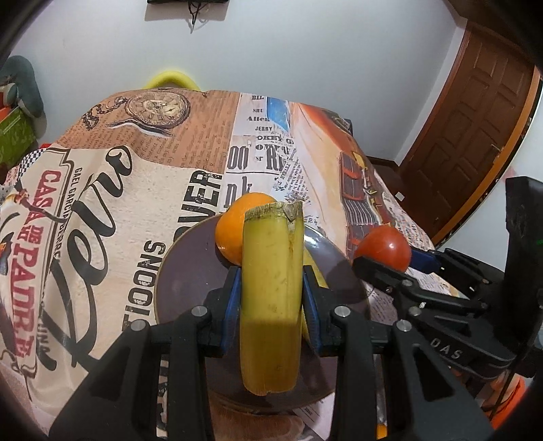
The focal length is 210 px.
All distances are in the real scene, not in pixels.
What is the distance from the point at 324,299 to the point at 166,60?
1204 mm

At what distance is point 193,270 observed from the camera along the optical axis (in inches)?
6.59

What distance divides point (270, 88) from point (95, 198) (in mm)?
1177

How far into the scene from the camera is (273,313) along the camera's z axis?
0.091m

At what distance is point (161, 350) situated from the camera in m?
0.060

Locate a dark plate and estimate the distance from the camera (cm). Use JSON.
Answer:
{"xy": [190, 265], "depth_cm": 16.8}

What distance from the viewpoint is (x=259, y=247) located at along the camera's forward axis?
0.326 feet

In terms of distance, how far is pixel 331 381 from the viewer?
0.123m

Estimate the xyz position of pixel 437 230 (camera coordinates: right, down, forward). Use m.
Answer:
(1.539, 0.106, 1.485)

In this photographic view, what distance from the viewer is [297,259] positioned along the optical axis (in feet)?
0.331

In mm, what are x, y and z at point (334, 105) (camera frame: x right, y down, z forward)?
(435, -789, 1257)

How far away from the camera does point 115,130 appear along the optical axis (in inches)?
9.24

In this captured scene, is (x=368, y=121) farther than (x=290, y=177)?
Yes

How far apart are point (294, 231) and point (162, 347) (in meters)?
0.080

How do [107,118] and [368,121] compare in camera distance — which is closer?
[107,118]

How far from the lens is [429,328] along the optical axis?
0.068 m

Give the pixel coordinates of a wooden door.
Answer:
(475, 136)

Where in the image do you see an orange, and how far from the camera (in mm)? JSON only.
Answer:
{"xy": [231, 233], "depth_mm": 161}

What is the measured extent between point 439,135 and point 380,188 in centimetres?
179.7

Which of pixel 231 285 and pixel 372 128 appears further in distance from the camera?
pixel 372 128

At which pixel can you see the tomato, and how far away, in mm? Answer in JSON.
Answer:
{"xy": [384, 248], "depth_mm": 136}
